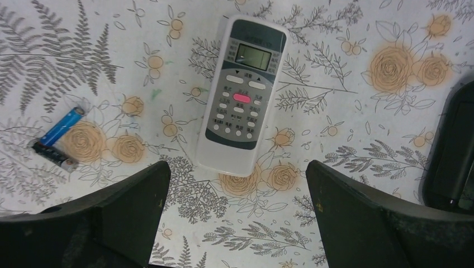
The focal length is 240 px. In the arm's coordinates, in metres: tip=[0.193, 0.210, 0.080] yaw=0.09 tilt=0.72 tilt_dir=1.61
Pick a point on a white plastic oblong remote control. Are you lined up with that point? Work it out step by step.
White plastic oblong remote control: pixel (254, 44)
Spot straight below the gripper: (236, 147)
Gap right in the picture ≈ 0.016 m
Gap up in the picture ≈ 0.084 m
Picture right, in the arm's axes = (cos(yaw), sin(yaw)) = (cos(0.09), sin(0.09)) = (0.996, 0.090)
Picture up, in the arm's axes = (-sin(yaw), cos(yaw)) = (-0.090, 0.996)
Move = gap right · picture right + gap up · picture up = 0.016 · (0.996, 0.090) + 0.084 · (-0.090, 0.996) = (0.008, 0.085) m
Target = tip + move = (0.193, 0.210) + (0.008, 0.085) = (0.201, 0.295) m
Length of the move = √(0.008² + 0.085²) = 0.085 m
Lined up (within 0.02 m)? 0.085 ≥ 0.02, so no
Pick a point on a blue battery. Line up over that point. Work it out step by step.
Blue battery: pixel (76, 114)
Spot straight below the gripper: (236, 147)
Gap right in the picture ≈ -0.137 m
Gap up in the picture ≈ 0.029 m
Picture right, in the arm's axes = (cos(yaw), sin(yaw)) = (cos(0.09), sin(0.09)) = (0.996, 0.090)
Picture up, in the arm's axes = (-sin(yaw), cos(yaw)) = (-0.090, 0.996)
Move = gap right · picture right + gap up · picture up = -0.137 · (0.996, 0.090) + 0.029 · (-0.090, 0.996) = (-0.139, 0.017) m
Target = tip + move = (0.193, 0.210) + (-0.139, 0.017) = (0.054, 0.227) m
Length of the move = √((-0.139)² + 0.017²) = 0.140 m
Already lined up (within 0.02 m)? 0.140 ≥ 0.02, so no
